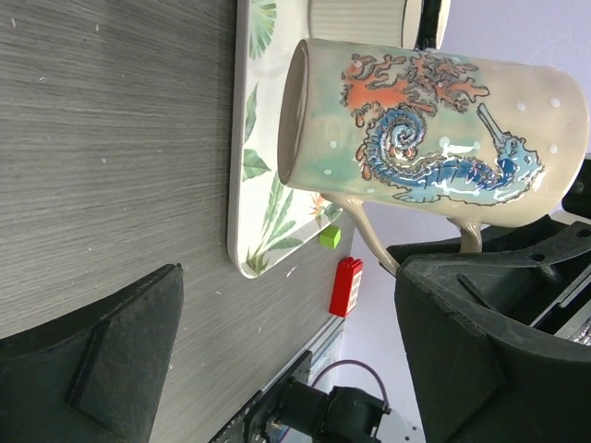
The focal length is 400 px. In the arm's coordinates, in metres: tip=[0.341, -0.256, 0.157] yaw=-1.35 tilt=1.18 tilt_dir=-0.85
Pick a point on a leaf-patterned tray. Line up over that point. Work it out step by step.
Leaf-patterned tray: pixel (279, 216)
Where the gripper would land: (43, 212)
Error right in the image ≈ 0.251 m
Error up in the image ≈ -0.094 m
Image right, in the arm's axes = (cos(yaw), sin(yaw)) = (cos(-1.35), sin(-1.35)) = (0.219, -0.976)
Image up, in the arm's axes = (-sin(yaw), cos(yaw)) = (0.976, 0.219)
Move = error right · image right + error up · image up = 0.251 · (0.219, -0.976) + (-0.094) · (0.976, 0.219) = (-0.037, -0.266) m
New position = tip + move = (0.341, -0.256) + (-0.037, -0.266) = (0.304, -0.522) m
Length of the move = √((-0.037)² + (-0.266)²) = 0.269 m
Already lined up (within 0.02 m)? 0.269 ≥ 0.02, so no
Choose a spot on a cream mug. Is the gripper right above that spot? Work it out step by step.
Cream mug: pixel (445, 134)
Where the gripper would land: (43, 212)
Error right in the image ≈ 0.072 m
Error up in the image ≈ 0.042 m
Image right, in the arm's axes = (cos(yaw), sin(yaw)) = (cos(-1.35), sin(-1.35)) = (0.219, -0.976)
Image up, in the arm's axes = (-sin(yaw), cos(yaw)) = (0.976, 0.219)
Move = error right · image right + error up · image up = 0.072 · (0.219, -0.976) + 0.042 · (0.976, 0.219) = (0.057, -0.061) m
New position = tip + move = (0.341, -0.256) + (0.057, -0.061) = (0.398, -0.317) m
Length of the move = √(0.057² + (-0.061)²) = 0.083 m
Lined up (within 0.02 m)? 0.083 ≥ 0.02, so no
